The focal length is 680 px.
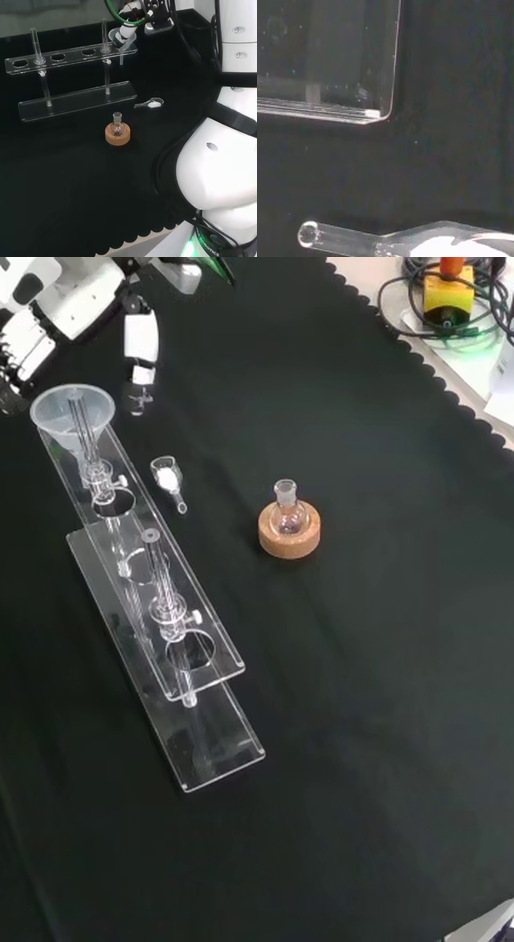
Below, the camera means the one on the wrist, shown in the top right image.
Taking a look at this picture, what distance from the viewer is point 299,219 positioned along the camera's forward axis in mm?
312

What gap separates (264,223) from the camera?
1.014 feet

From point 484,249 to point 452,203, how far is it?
0.085 ft

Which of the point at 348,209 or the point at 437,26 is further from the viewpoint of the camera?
the point at 437,26

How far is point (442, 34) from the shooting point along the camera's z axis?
34.8 centimetres

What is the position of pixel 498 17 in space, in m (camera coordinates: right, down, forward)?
(0.058, -0.057, 0.354)

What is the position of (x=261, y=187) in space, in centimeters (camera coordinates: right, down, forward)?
(-5.7, 2.8, 31.4)

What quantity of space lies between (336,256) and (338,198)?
0.026 meters

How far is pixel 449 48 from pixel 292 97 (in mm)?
83

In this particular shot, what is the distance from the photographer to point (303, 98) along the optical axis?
1.082ft

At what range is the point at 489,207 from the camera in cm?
32.2

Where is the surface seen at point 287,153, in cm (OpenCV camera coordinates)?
(-4.6, 1.2, 32.1)

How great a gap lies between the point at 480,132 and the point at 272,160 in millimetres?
100

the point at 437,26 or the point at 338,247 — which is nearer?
the point at 338,247

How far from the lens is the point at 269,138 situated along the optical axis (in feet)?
1.057

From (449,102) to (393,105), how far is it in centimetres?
2.7

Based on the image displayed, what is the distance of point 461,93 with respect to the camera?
1.111 ft

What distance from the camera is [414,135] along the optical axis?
330 millimetres

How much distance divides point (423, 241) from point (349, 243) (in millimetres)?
33

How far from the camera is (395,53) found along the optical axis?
34.2 cm
